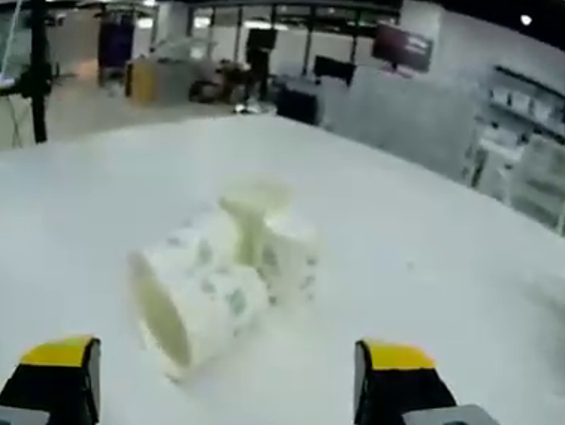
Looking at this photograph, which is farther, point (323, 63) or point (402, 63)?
point (323, 63)

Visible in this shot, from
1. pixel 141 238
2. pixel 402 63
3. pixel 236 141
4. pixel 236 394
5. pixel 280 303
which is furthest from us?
pixel 402 63

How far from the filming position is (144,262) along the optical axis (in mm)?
223

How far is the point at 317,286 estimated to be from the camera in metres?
0.315

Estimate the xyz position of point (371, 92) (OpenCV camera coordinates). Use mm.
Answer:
(309, -392, 978)

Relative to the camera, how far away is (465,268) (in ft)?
1.321

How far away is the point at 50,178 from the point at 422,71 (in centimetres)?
302.5

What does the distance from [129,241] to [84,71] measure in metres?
6.641

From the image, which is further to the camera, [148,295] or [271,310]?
[271,310]

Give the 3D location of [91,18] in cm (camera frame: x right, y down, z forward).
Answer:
(-361.7, -393.4, 460.4)

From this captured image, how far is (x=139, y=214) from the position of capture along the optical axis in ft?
1.198

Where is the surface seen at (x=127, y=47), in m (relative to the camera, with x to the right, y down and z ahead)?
(-2.946, -3.330, 5.134)

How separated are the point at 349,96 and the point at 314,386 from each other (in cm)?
98.8

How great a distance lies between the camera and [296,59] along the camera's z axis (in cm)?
564.3

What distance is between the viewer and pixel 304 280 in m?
0.251

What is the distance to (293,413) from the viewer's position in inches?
7.24

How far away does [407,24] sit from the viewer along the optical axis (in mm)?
4176

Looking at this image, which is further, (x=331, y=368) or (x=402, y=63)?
(x=402, y=63)

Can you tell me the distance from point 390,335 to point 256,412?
14.7cm

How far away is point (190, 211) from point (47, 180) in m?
0.249

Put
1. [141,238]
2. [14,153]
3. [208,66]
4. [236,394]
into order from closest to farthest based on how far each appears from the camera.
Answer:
[236,394] → [141,238] → [14,153] → [208,66]

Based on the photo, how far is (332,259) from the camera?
1.194 feet

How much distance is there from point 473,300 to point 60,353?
16.20 inches
